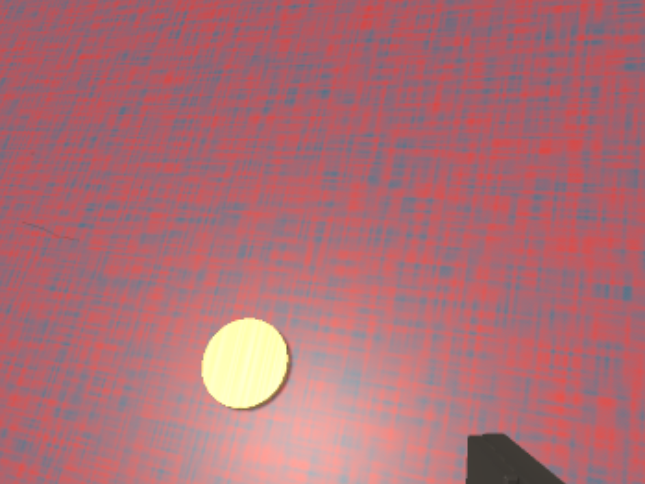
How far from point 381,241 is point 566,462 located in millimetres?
72

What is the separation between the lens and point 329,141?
0.222m

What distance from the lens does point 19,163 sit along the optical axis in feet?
0.846

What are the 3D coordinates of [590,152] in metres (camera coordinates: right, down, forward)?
(0.070, -0.024, 0.197)

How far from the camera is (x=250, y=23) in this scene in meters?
0.255

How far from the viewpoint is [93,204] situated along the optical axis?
0.782ft

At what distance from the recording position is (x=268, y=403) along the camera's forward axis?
0.624 ft

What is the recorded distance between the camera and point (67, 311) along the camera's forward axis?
222 mm

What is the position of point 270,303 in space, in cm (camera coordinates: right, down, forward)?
(-1.5, 1.8, 20.3)

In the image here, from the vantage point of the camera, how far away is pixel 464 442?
174 mm

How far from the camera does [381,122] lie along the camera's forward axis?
0.721 feet

